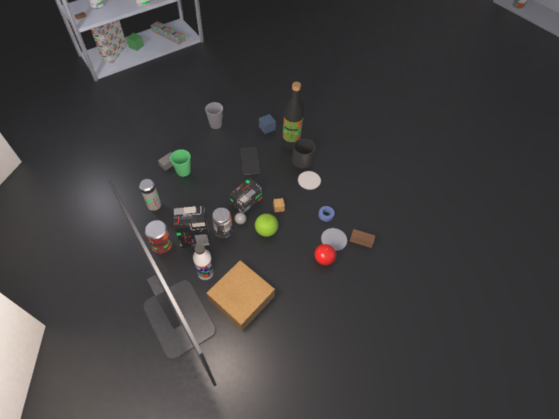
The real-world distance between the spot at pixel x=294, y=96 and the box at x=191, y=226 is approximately sixty-two centimetres.
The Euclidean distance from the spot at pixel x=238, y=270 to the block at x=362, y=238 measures forty-six centimetres.
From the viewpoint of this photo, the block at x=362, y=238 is one hundred forty-two centimetres away.
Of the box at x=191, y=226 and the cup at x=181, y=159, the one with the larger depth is the cup.
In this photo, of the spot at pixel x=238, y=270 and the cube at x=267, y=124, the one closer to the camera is the spot at pixel x=238, y=270.
